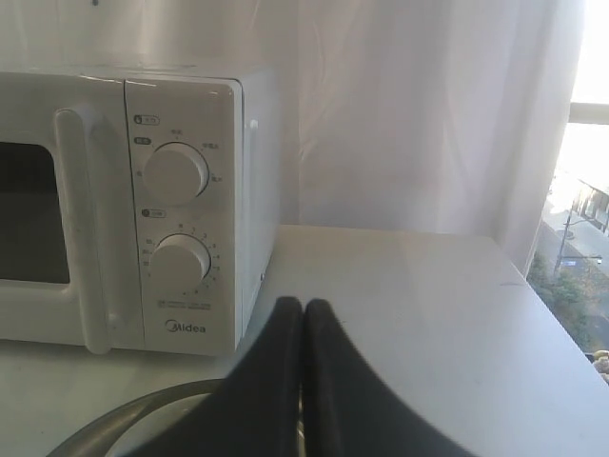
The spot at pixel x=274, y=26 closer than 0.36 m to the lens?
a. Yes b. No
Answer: b
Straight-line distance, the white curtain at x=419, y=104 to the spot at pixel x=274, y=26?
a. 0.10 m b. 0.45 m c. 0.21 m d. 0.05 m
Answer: c
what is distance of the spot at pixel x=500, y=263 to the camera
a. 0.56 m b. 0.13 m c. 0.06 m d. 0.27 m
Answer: a
